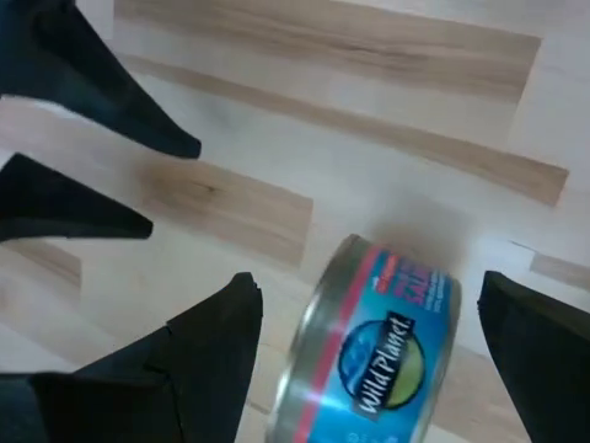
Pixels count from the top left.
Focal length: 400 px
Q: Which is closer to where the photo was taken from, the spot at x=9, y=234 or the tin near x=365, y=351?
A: The tin near x=365, y=351.
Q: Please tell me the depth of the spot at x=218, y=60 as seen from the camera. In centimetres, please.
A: 20.1 centimetres.
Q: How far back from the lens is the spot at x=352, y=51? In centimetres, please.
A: 17.0 centimetres.
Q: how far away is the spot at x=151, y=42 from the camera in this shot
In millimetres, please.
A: 216 millimetres.
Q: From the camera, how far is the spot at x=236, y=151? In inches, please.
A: 8.1 inches.
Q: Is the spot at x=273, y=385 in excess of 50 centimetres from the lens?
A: No.
